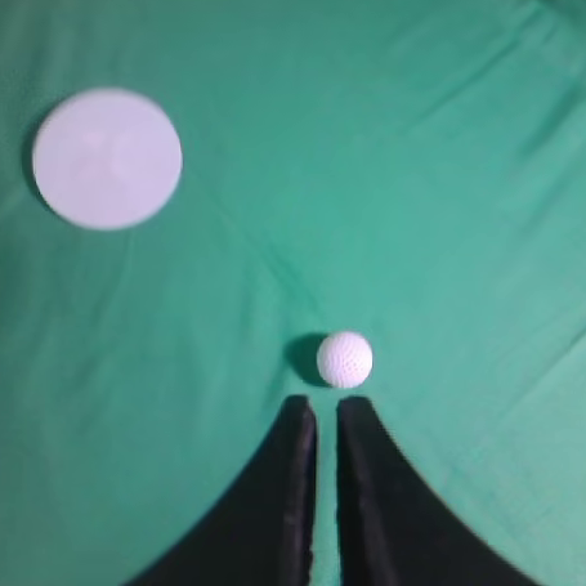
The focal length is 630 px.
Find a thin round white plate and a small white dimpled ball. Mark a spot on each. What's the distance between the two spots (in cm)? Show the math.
Thin round white plate: at (107, 157), depth: about 53.2 cm
Small white dimpled ball: at (344, 354), depth: about 43.9 cm
Gap in the image plane: about 24.7 cm
Depth gap = 53.2 - 43.9 = 9.3 cm
Total distance = sqrt(gap in the image plane^2 + depth gap^2) = sqrt(24.7^2 + 9.3^2) = 26.4 cm
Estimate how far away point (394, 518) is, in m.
0.076
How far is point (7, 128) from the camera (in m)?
0.550
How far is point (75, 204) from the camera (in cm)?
51.8
